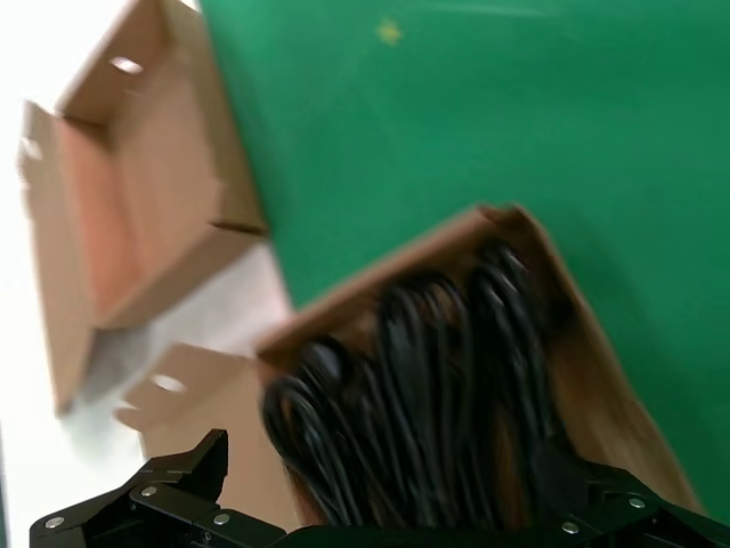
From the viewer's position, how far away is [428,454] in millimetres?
220

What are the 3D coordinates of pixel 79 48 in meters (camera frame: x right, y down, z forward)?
(-0.356, -0.280, 0.558)

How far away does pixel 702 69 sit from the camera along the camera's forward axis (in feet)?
0.681

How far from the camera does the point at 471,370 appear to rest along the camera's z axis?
0.732 feet

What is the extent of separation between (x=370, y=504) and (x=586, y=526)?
0.202 metres

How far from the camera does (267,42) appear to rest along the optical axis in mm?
376

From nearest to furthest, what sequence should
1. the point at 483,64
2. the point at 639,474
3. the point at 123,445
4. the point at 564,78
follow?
the point at 639,474, the point at 564,78, the point at 483,64, the point at 123,445

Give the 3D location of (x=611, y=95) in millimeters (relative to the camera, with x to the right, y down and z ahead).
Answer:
(129, -91, 229)

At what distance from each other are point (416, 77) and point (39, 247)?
50.2cm

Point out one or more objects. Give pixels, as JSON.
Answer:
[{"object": "cables", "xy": [422, 401]}]

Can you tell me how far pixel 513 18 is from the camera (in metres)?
0.263

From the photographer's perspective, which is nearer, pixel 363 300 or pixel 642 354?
pixel 642 354

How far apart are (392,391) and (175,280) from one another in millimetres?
215

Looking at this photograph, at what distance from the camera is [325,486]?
0.266 metres

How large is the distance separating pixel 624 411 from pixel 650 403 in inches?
0.48

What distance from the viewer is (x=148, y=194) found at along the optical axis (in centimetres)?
45.0

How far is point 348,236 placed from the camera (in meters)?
0.320

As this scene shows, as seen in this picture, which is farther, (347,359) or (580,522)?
(347,359)
